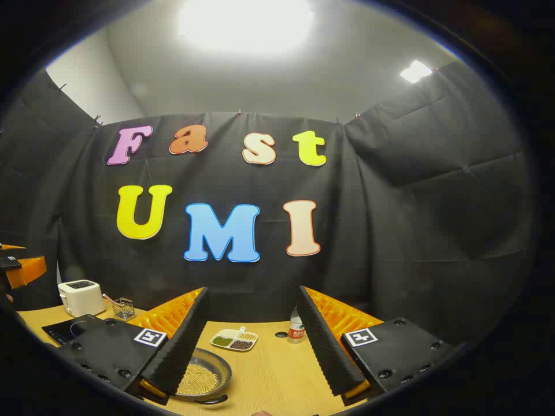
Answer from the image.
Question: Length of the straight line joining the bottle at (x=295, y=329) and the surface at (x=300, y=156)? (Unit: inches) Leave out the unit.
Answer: 38.1

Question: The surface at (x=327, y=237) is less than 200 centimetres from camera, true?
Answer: Yes.

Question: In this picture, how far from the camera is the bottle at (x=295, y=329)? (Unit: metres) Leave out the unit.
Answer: 0.532

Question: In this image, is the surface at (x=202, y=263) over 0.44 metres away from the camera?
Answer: Yes.

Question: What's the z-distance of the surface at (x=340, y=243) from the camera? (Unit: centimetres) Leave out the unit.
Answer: 88.8

